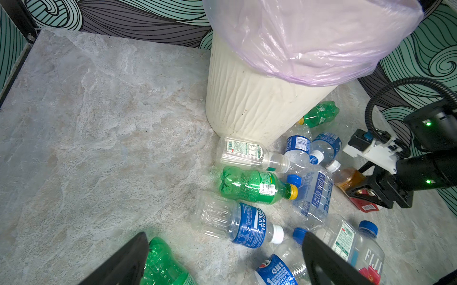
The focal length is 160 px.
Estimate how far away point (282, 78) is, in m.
0.211
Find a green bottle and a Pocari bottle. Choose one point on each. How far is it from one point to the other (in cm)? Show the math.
Green bottle: pixel (254, 186), depth ≈ 29.9 cm
Pocari bottle: pixel (224, 219), depth ≈ 26.0 cm
Gap in the image plane ≈ 6.9 cm
Depth gap = 29.9 - 26.0 = 3.9 cm
Straight-line distance = sqrt(gap in the image plane^2 + depth gap^2) = sqrt(6.9^2 + 3.9^2) = 7.9 cm
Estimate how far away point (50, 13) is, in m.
0.414
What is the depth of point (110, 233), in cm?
26.1
